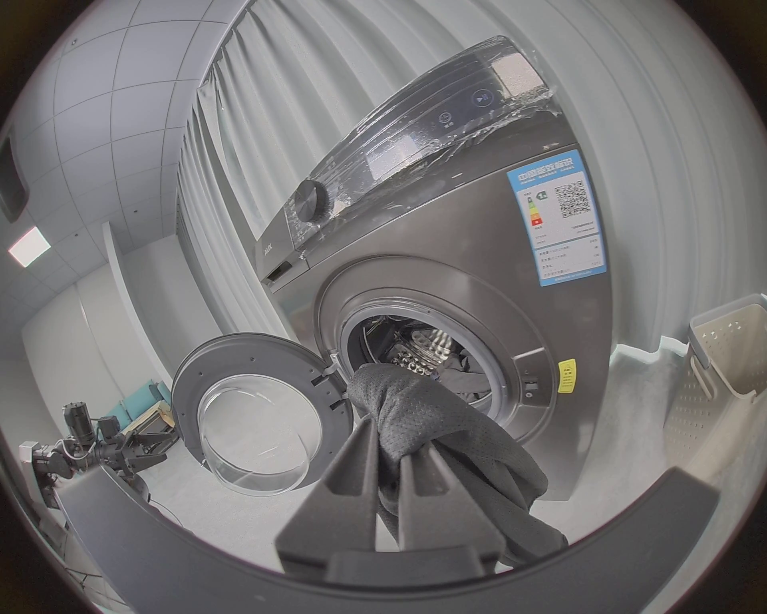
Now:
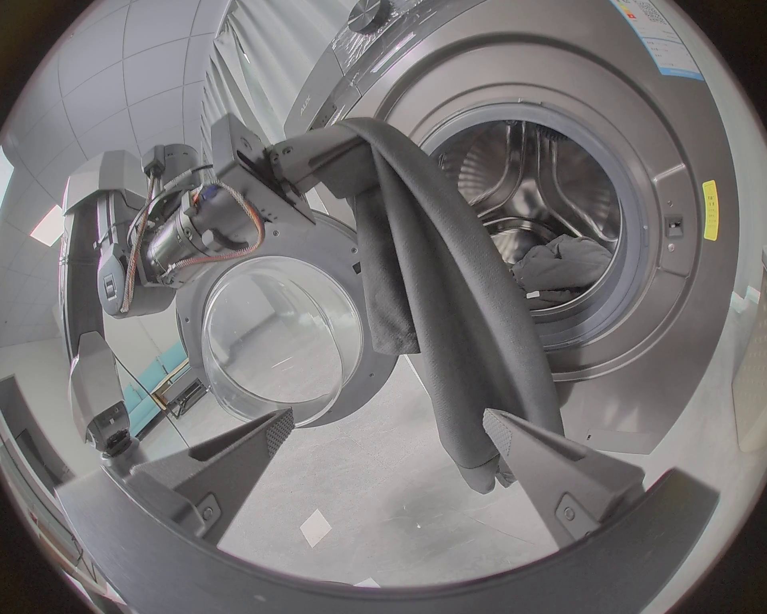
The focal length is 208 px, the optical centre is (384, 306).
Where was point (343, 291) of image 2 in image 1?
[305, 398]
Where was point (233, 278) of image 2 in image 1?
[221, 389]
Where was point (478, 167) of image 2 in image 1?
hidden
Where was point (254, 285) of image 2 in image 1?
[237, 394]
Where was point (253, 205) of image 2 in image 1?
moved
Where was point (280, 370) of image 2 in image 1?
[260, 451]
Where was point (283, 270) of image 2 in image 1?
[259, 385]
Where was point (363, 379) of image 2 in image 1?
[324, 456]
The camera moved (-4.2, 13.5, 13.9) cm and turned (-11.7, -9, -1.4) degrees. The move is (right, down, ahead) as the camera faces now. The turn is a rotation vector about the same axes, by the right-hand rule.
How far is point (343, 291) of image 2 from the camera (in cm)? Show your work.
Match in image 1: (305, 398)
Lens distortion: too large to triangulate
Depth ≈ 34.2 cm
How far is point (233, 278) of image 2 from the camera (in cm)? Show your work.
Match in image 1: (221, 389)
Lens distortion: too large to triangulate
Depth ≈ 29.4 cm
